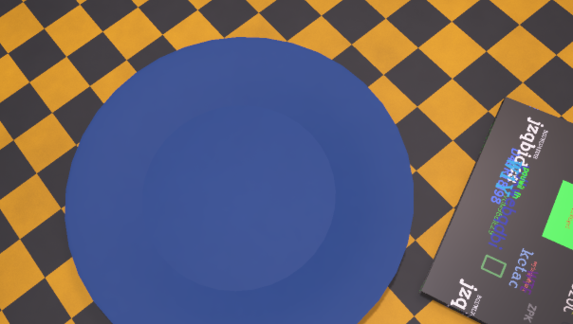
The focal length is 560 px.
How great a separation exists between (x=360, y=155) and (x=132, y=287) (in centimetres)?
18.9

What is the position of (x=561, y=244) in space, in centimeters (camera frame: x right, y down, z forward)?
(18.7, 5.7, 39.5)

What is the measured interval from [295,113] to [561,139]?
194 millimetres

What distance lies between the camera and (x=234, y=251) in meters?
0.403

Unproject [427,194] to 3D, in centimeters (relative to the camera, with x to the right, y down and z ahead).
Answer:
(10.3, 2.4, 41.9)

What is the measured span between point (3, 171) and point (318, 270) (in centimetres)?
25.9

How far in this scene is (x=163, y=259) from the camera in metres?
0.402

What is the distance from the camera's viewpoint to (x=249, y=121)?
0.439 meters

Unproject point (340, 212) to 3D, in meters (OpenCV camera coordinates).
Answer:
(0.039, 0.037, 0.410)

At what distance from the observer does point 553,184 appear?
1.346ft

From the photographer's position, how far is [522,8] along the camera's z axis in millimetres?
475

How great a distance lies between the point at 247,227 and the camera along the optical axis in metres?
0.409

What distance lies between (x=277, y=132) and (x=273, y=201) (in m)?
0.056

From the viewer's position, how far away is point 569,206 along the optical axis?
404mm

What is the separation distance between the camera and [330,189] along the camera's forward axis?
1.371 feet

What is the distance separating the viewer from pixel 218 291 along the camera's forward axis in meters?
0.392
